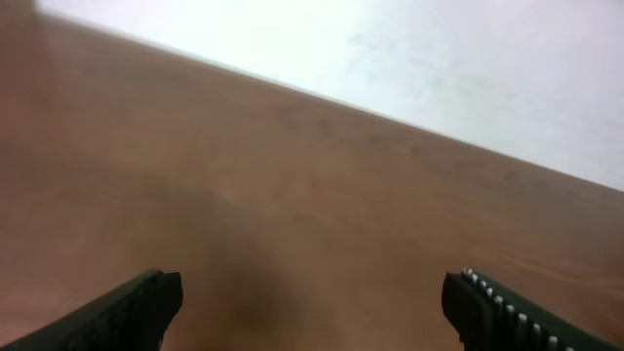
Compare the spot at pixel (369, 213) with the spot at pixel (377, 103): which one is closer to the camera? spot at pixel (369, 213)
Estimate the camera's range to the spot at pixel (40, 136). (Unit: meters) 0.421
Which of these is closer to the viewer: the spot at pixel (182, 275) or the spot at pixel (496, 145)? spot at pixel (182, 275)
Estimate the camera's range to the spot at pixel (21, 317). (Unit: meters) 0.278
